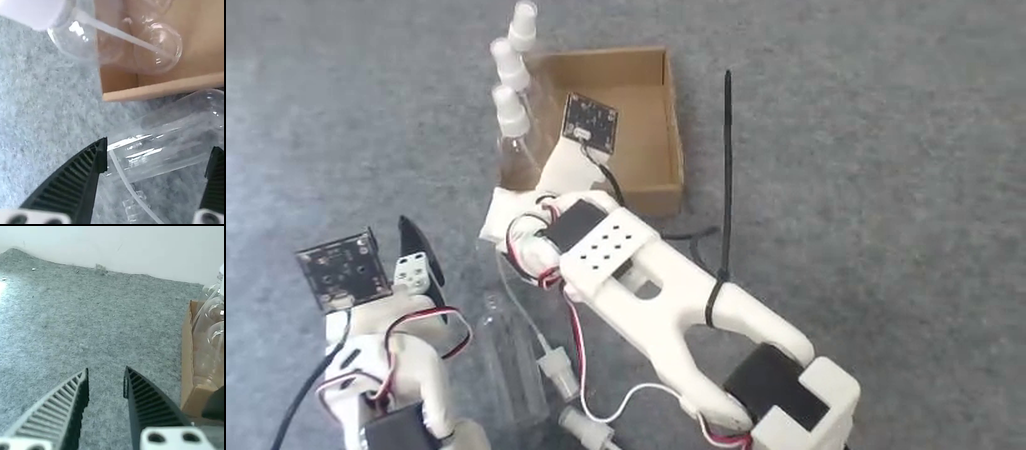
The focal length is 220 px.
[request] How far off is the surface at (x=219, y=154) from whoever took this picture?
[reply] 11.5 cm.
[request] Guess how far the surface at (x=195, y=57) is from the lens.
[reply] 17.5 cm.
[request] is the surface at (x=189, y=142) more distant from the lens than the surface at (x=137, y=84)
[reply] No.
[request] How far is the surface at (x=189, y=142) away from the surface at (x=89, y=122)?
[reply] 10.9 cm.
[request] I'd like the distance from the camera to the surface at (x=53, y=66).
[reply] 26.8 cm.
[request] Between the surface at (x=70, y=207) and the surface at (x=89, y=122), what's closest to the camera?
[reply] The surface at (x=70, y=207).
